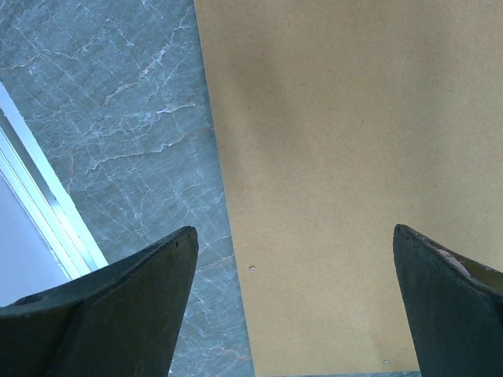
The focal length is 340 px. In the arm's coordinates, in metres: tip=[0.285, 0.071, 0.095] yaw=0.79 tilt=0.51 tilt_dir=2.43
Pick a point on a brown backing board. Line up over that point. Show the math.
Brown backing board: pixel (425, 114)
Going straight down, the gripper lands at: (298, 171)
Gap right in the picture ~ 0.079 m
Gap up in the picture ~ 0.038 m
Picture right, in the arm's axes = (cos(yaw), sin(yaw)) = (cos(0.79), sin(0.79)) = (0.704, 0.710)
Picture up, in the arm's axes = (-sin(yaw), cos(yaw)) = (-0.710, 0.704)
Move = gap right * picture right + gap up * picture up = 0.079 * (0.704, 0.710) + 0.038 * (-0.710, 0.704) = (0.029, 0.083) m
Goal = tip + move = (0.285, 0.071) + (0.029, 0.083) = (0.314, 0.154) m
Length of the move = sqrt(0.029**2 + 0.083**2) = 0.088 m
Lined up to begin with (within 0.02 m)? 0.088 >= 0.02, so no
